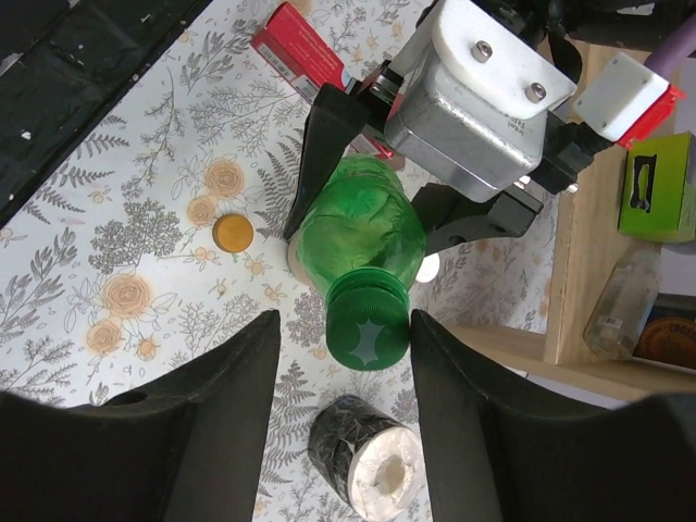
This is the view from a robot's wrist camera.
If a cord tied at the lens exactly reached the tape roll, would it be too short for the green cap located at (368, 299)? No.
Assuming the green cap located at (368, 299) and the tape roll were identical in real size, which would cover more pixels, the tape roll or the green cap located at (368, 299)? The green cap.
